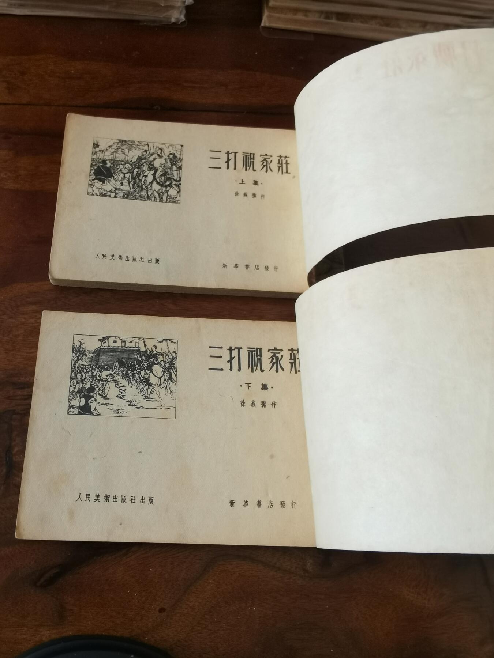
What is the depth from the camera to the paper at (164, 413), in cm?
24.1
